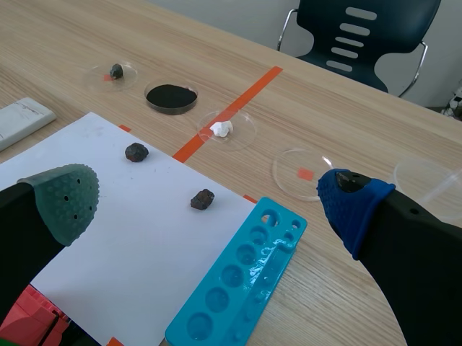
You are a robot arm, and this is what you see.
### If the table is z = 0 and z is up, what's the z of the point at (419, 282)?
approximately 23.3 centimeters

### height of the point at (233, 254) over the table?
approximately 7.3 centimeters

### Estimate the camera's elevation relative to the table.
approximately 30.1 centimeters

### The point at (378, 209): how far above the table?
approximately 23.2 centimeters

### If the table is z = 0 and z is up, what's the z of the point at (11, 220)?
approximately 22.7 centimeters

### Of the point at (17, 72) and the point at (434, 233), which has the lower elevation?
the point at (17, 72)

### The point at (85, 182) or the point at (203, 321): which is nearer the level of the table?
the point at (203, 321)

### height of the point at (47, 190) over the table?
approximately 22.4 centimeters

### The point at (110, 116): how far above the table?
approximately 0.0 centimeters

